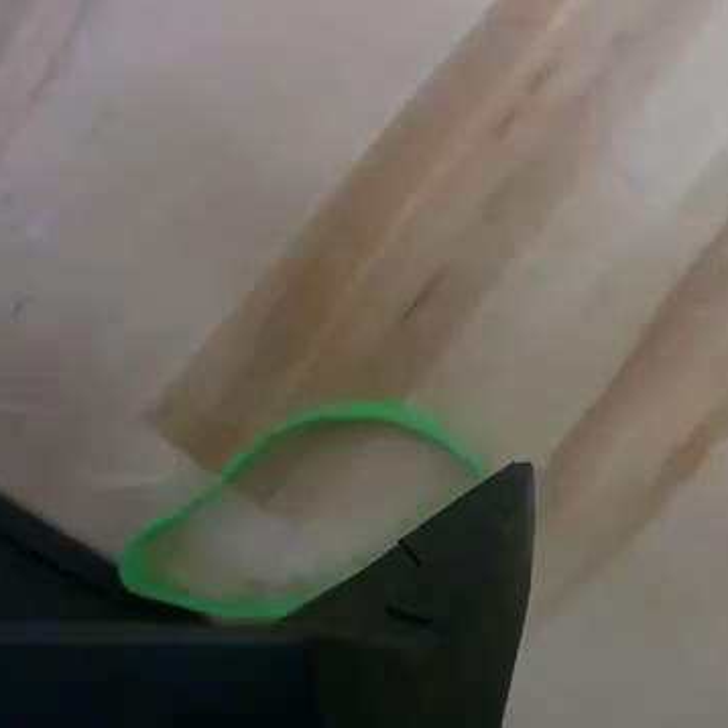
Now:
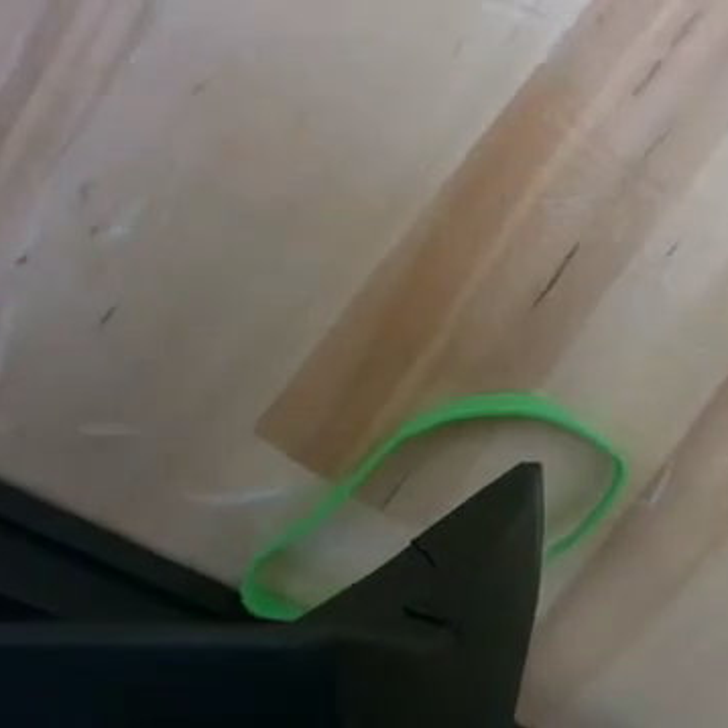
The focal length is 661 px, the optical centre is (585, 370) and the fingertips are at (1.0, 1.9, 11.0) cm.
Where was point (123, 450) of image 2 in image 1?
[24, 428]
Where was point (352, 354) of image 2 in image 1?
[235, 355]
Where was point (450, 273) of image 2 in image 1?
[327, 286]
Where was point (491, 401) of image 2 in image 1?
[362, 408]
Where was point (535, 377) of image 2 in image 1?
[405, 388]
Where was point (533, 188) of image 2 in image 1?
[400, 216]
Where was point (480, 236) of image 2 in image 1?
[354, 255]
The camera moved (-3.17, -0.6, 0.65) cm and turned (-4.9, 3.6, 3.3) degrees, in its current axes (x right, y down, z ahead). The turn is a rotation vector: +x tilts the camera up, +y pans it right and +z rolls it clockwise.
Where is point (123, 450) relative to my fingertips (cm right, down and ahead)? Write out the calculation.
Match in image 1: (24, 428)
Lens distortion: small
Corrected for the turn = (24, 428) rotated by (4.9, -3.6, -3.3) degrees = (-45, 408)
Disparity in x = -45 − 123 = -168 px
Pixels from centre = -45 − 585 = -630 px
Depth = (focal length × move right − pixels from centre × move ahead) ÷ disparity = (661 × (-3.17) − (-630) × 0.65) ÷ (-168) = (-2095.37 − (-409.5)) ÷ (-168) = -1685.87 ÷ (-168) = 10.0 cm
Right of the camera = (x − centre x) × depth ÷ focal length = (123 − 585) × 10.0 ÷ 661 = -7.0 cm
Down from the camera = (y − centre y) × depth ÷ focal length = (450 − 370) × 10.0 ÷ 661 = 1.2 cm
From the fingertips = (right, down, depth) − fingertips = (-7.0, 1.2, 10.0) − (1.0, 1.9, 11.0) = (-8.0, -0.7, -1.0) cm
Between the fingers? no
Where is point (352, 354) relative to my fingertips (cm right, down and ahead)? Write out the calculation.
Match in image 1: (235, 355)
Lens distortion: small
Corrected for the turn = (235, 355) rotated by (4.9, -3.6, -3.3) degrees = (176, 319)
Disparity in x = 176 − 352 = -176 px
Pixels from centre = 176 − 585 = -409 px
Depth = (focal length × move right − pixels from centre × move ahead) ÷ disparity = (661 × (-3.17) − (-409) × 0.65) ÷ (-176) = (-2095.37 − (-265.85)) ÷ (-176) = -1829.52 ÷ (-176) = 10.4 cm
Right of the camera = (x − centre x) × depth ÷ focal length = (352 − 585) × 10.4 ÷ 661 = -3.7 cm
Down from the camera = (y − centre y) × depth ÷ focal length = (354 − 370) × 10.4 ÷ 661 = -0.3 cm
From the fingertips = (right, down, depth) − fingertips = (-3.7, -0.3, 10.4) − (1.0, 1.9, 11.0) = (-4.7, -2.2, -0.6) cm
Between the fingers? no
